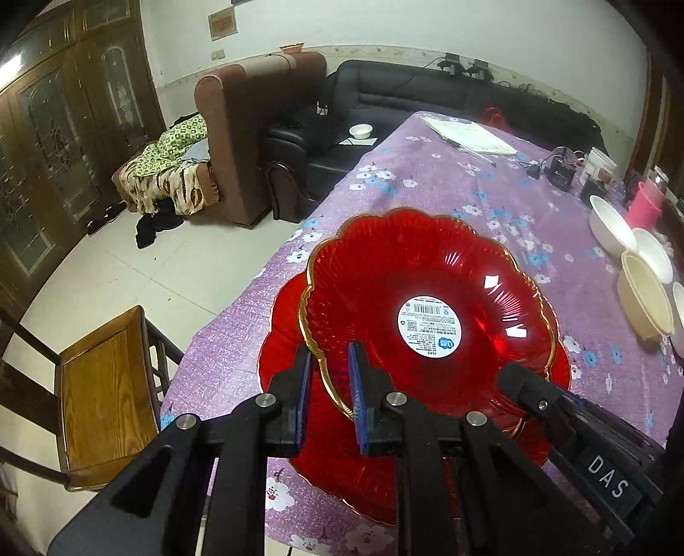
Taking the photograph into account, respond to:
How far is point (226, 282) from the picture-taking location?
48.75 inches

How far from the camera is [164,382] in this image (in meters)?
0.525

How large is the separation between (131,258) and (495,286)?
6.308ft

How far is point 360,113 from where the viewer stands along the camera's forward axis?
1.286 m

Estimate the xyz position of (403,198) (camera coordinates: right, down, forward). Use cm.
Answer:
(9.1, -10.0, 30.3)

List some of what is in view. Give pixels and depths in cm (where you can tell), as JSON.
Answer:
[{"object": "white bowl", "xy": [611, 231]}, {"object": "round white barcode sticker", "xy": [429, 327], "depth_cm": 14.9}, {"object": "purple flowered tablecloth", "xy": [449, 183], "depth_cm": 33.0}, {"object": "cream bowl", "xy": [645, 299]}]

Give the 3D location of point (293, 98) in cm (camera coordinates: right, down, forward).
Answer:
(-20.0, -102.1, 122.0)

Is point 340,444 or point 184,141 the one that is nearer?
point 340,444

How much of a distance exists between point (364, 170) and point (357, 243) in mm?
228

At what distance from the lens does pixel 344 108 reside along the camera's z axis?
1.306m

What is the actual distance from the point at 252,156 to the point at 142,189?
3.372 feet

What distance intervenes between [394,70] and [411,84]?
145 millimetres

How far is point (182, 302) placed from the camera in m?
1.169

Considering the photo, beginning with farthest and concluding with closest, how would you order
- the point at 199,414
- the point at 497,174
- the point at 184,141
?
the point at 184,141
the point at 497,174
the point at 199,414

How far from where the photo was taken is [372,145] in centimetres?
123.7

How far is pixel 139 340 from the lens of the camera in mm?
487

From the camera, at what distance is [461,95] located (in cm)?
103.8

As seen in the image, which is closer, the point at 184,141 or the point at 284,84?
the point at 284,84
